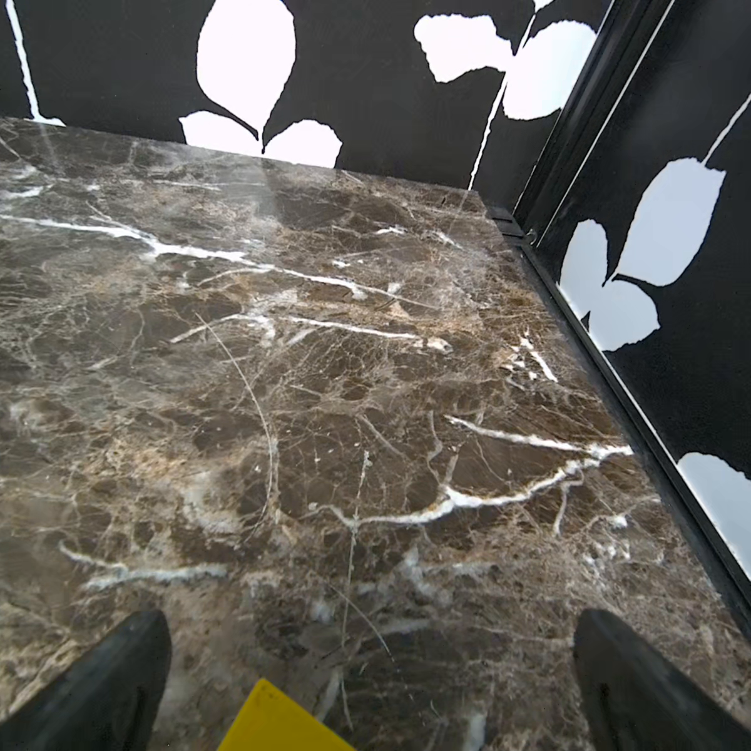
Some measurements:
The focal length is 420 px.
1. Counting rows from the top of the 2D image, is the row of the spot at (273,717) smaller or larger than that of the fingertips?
Larger
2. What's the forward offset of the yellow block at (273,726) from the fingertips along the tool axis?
0.7 cm
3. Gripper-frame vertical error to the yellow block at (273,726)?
Down: 5.2 cm
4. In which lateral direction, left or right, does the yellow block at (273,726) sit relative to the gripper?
Left
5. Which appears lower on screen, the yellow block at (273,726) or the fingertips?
The yellow block at (273,726)
